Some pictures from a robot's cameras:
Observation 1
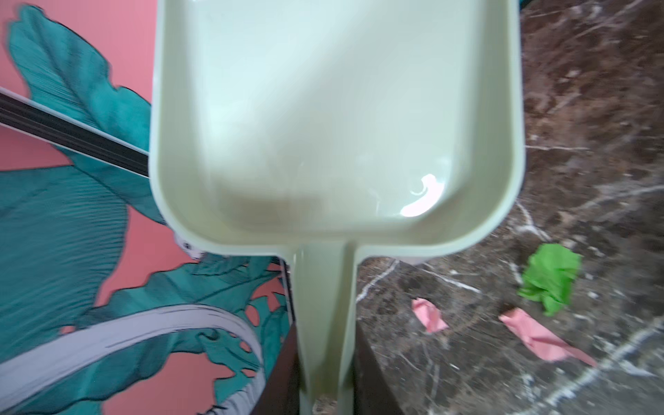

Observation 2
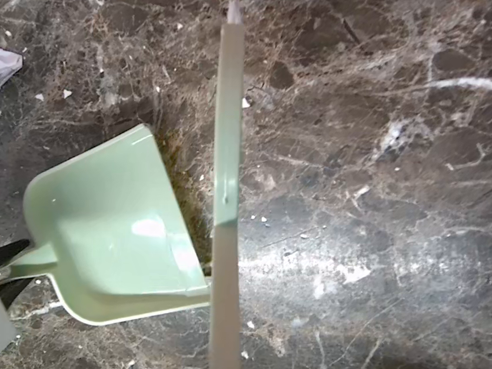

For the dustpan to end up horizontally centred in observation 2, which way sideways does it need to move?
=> right
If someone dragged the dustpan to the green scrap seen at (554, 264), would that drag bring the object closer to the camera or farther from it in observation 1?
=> farther
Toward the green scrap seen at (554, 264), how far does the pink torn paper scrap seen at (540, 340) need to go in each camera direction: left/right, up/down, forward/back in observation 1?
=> right by 0.028 meters, up by 0.088 meters, forward by 0.010 meters
